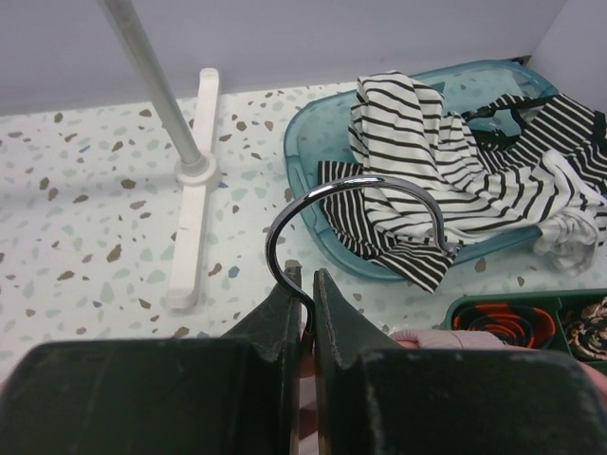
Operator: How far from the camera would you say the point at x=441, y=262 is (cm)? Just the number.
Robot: 35.7
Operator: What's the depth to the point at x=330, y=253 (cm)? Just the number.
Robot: 36.7
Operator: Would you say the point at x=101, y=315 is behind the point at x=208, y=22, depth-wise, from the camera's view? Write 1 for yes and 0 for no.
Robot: 0
